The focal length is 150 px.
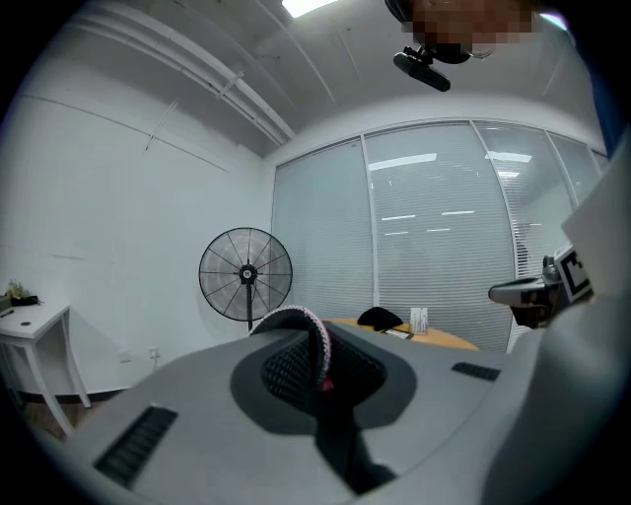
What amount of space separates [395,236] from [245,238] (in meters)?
1.122

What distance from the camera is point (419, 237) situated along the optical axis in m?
0.892

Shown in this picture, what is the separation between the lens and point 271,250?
1206 mm

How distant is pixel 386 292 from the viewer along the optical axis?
0.962m

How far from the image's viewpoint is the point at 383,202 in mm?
1026

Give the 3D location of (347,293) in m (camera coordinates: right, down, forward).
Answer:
(0.247, 0.306, 1.098)

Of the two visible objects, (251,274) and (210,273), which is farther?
(251,274)

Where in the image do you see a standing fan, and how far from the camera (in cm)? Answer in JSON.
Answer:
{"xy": [245, 274], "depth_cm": 108.9}

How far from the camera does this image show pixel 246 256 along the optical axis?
1123 mm

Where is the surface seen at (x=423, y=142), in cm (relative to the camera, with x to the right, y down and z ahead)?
(87.6, -89.8, 87.8)

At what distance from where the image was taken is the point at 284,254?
121.8 cm

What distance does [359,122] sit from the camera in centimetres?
113.8

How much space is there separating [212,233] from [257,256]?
18.81 inches

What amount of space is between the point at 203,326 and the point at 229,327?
247mm

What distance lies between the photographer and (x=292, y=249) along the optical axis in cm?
136.8

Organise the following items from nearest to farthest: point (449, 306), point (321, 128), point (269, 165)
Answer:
1. point (449, 306)
2. point (321, 128)
3. point (269, 165)

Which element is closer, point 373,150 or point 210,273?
point 210,273

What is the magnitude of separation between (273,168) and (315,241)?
107.1 cm
